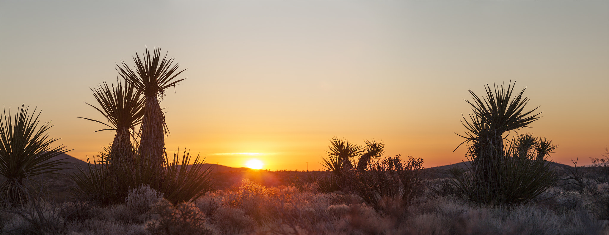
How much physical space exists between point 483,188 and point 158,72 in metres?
9.53

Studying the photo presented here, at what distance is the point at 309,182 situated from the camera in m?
18.8

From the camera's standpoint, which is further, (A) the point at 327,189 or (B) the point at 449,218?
(A) the point at 327,189

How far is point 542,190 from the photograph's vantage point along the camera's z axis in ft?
29.3

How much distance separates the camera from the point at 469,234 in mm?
6285

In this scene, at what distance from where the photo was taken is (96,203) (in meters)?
8.76

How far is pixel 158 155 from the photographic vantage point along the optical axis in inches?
367

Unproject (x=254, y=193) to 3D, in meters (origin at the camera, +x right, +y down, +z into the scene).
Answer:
(-1.53, 2.36, 10.32)

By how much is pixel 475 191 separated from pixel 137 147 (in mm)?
9609

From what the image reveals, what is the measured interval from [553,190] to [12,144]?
18237 millimetres

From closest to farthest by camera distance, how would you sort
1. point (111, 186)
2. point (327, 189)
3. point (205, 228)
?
1. point (205, 228)
2. point (111, 186)
3. point (327, 189)

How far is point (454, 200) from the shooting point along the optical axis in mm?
9562

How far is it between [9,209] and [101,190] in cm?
194

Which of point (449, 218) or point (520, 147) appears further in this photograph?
point (520, 147)

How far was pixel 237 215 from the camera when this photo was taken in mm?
7781

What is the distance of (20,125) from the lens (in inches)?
352

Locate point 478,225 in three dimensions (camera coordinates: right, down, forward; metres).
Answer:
(3.32, 2.07, 6.40)

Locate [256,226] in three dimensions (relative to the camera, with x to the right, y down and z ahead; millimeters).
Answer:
(-1074, 2453, 7547)

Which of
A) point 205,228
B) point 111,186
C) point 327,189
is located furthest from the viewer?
point 327,189

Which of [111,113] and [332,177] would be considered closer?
[111,113]

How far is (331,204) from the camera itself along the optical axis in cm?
996

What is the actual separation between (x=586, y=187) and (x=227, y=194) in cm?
1419

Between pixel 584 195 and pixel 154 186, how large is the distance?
13.6 metres
